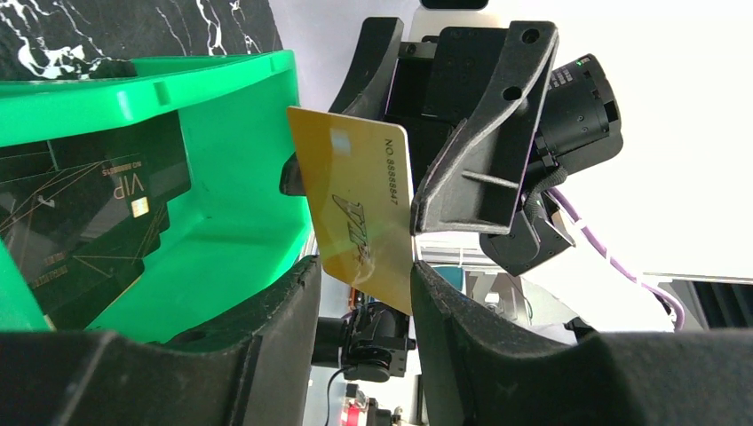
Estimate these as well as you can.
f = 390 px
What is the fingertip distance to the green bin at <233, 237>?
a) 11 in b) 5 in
b
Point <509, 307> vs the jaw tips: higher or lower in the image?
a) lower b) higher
a
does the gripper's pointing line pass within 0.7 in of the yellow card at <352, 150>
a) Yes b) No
b
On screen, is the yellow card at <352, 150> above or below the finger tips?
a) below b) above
b
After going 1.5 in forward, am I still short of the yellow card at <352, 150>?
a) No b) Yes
a
